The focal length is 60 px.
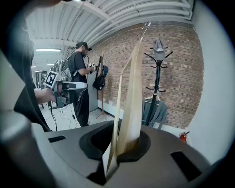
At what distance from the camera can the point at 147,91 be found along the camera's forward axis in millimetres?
1009

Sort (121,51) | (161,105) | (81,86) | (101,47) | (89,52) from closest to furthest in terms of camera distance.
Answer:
(81,86)
(161,105)
(121,51)
(101,47)
(89,52)

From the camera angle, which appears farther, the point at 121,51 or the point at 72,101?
the point at 121,51

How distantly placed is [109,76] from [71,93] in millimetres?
1392

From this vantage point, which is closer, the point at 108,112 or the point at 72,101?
the point at 72,101

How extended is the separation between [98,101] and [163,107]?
75.49 inches

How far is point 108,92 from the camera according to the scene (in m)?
1.65

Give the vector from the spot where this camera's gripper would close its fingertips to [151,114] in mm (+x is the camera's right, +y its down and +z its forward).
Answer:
(583, 305, 695)

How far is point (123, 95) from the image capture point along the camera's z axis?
1.36 meters

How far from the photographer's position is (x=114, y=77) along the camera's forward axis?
4.698ft

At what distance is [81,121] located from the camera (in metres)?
0.90

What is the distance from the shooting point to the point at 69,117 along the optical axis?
133.0 cm

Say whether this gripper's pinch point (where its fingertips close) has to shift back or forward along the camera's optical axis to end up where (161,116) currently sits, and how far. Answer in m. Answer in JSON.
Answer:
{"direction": "forward", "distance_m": 0.618}

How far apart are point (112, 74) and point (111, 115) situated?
1243 millimetres

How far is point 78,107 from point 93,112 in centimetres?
99.6

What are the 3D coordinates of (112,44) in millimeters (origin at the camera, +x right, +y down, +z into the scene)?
(-141, -1366, 1256)

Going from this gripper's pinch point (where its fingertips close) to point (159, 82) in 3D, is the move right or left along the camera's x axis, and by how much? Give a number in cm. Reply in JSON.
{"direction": "right", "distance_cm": 77.2}

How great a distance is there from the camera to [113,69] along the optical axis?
1408 millimetres

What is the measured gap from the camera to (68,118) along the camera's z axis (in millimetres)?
1292

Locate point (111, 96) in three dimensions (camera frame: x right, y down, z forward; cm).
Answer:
(-16.9, 10.2, 160.5)

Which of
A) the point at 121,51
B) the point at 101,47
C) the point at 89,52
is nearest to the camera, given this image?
the point at 121,51

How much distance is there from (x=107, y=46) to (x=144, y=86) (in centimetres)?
153.3

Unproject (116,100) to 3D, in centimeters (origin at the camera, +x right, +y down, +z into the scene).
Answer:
(-1.7, 21.8, 151.8)

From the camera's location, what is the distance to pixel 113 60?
1339 mm

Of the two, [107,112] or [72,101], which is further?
[107,112]

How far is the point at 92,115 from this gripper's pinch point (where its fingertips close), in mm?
1808

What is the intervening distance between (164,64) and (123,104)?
122.1cm
